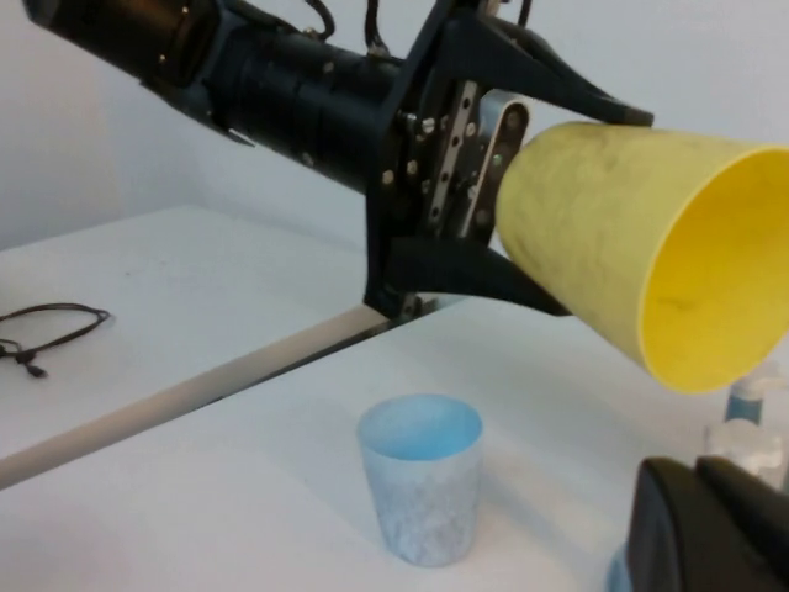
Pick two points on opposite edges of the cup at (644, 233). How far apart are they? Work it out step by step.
Actual size ≈ 6.8 cm
Endpoints: (634, 360), (653, 130)
Size in the image = √((653 - 634)² + (360 - 130)²) = 231 px
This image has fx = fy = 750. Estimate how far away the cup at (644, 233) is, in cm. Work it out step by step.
Distance = focal length · actual size / size in the image = 750 · 6.8 / 231 = 22.1 cm
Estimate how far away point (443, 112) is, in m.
0.291
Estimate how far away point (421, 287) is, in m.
0.296
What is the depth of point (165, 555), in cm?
49.0
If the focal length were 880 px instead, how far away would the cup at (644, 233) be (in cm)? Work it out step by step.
Distance = focal length · actual size / size in the image = 880 · 6.8 / 231 = 25.9 cm
